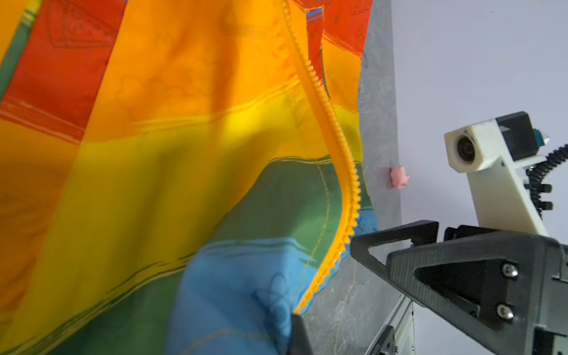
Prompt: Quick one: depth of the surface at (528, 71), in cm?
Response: 57.4 cm.

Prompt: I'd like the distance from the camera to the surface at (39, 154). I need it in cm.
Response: 10.1 cm.

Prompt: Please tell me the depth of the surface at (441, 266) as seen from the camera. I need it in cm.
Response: 16.2 cm.

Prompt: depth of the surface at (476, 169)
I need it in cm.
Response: 17.1 cm.

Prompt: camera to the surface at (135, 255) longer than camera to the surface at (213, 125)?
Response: No.

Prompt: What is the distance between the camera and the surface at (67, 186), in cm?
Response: 10.6 cm.

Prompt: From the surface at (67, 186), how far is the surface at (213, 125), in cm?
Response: 6.4 cm.

